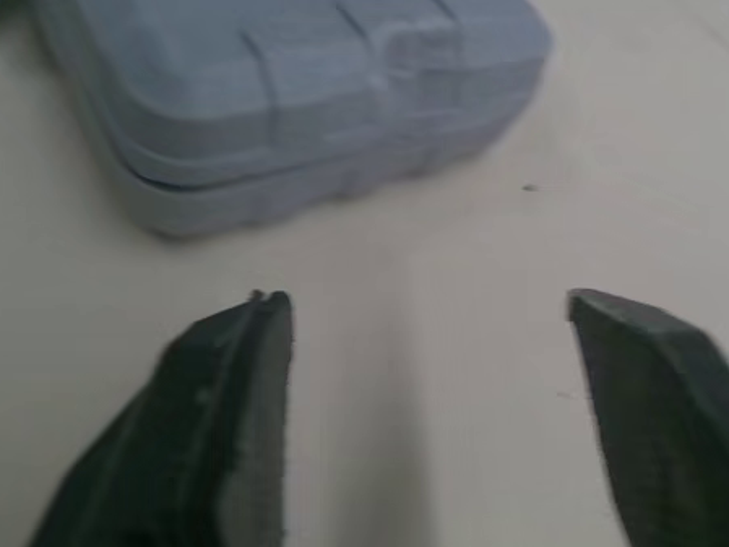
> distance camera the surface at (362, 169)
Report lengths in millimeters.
144mm
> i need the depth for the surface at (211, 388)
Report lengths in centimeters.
6.7cm
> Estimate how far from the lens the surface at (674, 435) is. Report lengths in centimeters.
6.8cm
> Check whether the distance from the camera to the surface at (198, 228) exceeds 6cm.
Yes
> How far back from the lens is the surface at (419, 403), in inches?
4.9in
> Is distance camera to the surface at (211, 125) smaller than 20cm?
Yes
